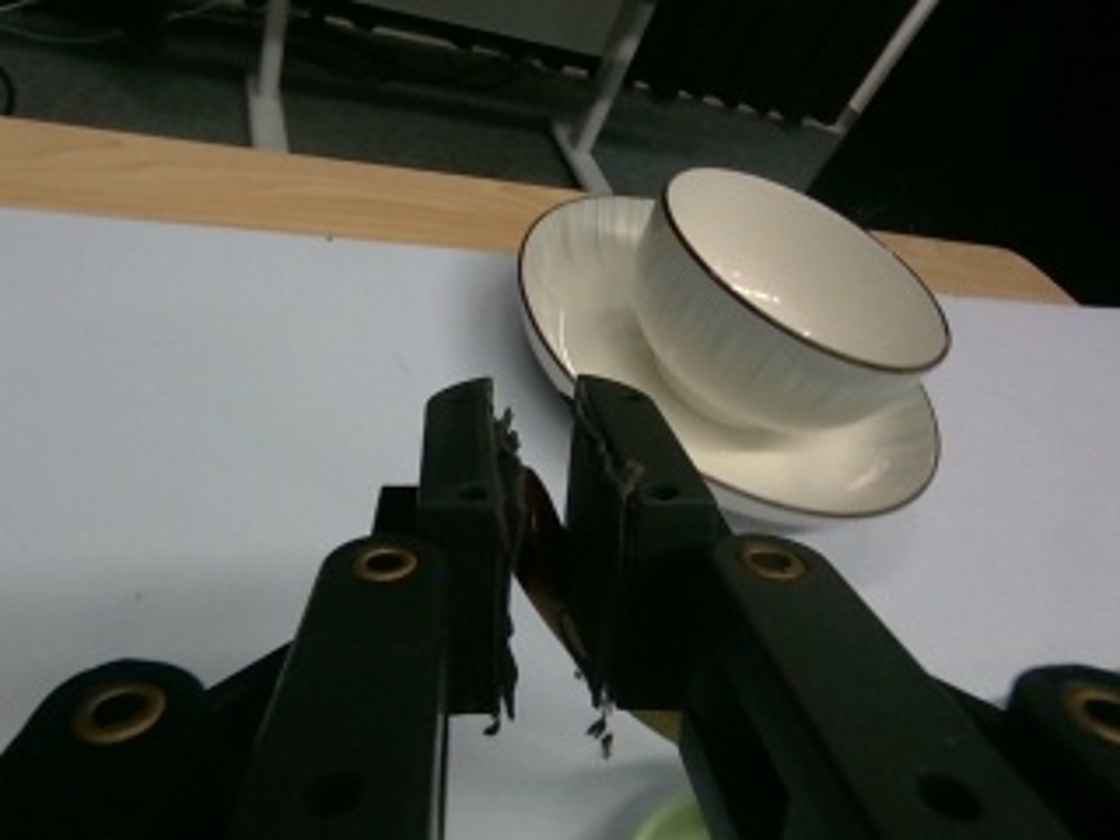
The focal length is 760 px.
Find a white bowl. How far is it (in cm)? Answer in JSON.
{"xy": [764, 243], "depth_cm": 31.5}
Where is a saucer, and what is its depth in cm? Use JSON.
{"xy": [852, 470], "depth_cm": 29.2}
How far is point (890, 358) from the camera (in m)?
0.28
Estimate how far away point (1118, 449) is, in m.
0.40
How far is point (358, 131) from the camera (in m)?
1.67
